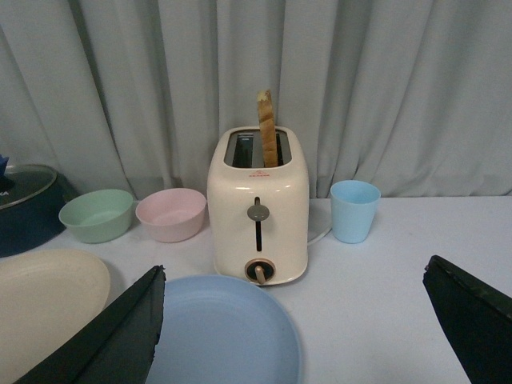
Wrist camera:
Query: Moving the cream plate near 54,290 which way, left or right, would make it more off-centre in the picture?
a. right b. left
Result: b. left
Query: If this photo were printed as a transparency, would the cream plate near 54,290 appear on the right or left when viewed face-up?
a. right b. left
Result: b. left
